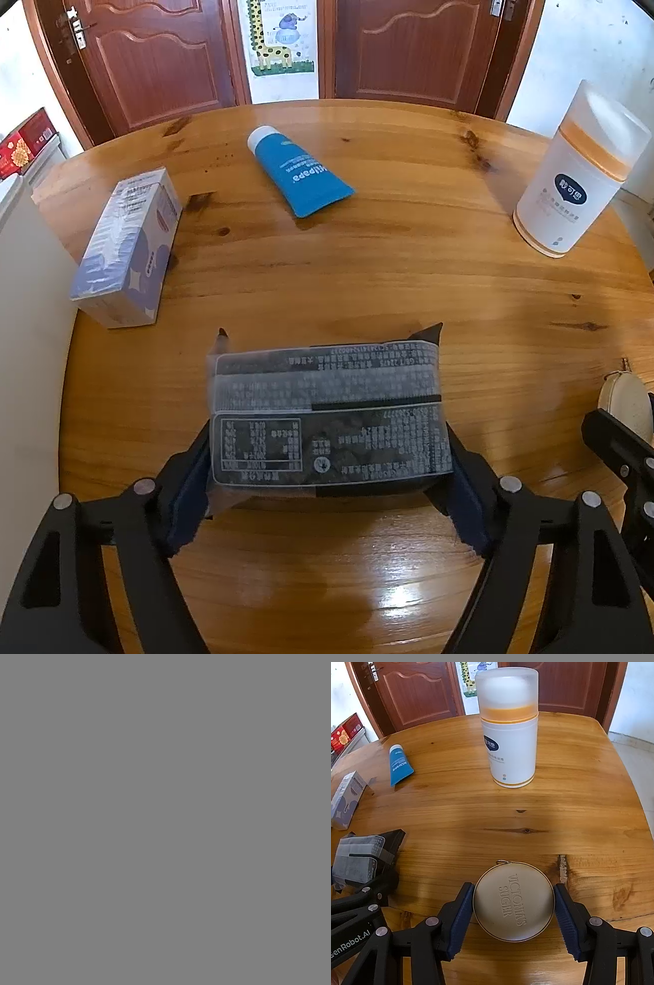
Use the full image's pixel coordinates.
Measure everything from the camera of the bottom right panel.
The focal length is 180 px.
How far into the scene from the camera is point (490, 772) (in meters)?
0.195

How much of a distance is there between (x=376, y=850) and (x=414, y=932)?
3.86 inches

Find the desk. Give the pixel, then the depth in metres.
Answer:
[584,823], 0.146 metres

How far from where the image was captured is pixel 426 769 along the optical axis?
21.8cm

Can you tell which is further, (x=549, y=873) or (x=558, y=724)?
(x=558, y=724)

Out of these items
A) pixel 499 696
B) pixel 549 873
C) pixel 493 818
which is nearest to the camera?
pixel 499 696

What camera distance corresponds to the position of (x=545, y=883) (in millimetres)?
104

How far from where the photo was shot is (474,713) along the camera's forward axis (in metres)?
1.229

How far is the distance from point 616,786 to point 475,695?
1.337 meters

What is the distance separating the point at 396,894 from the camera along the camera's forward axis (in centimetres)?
13.9

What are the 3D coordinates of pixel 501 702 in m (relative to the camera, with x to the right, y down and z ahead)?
(0.004, -0.084, 0.103)

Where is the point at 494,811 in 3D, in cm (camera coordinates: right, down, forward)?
(0.2, -1.2, 16.7)

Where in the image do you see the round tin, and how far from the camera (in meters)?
[512,901], 0.099 meters

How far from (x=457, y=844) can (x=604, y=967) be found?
0.459ft

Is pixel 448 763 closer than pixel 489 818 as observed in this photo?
No

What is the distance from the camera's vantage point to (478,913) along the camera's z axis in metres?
0.102

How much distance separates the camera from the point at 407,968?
10.3 centimetres

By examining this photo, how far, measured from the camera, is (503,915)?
3.78 inches

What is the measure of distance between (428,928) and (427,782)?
17.4 cm
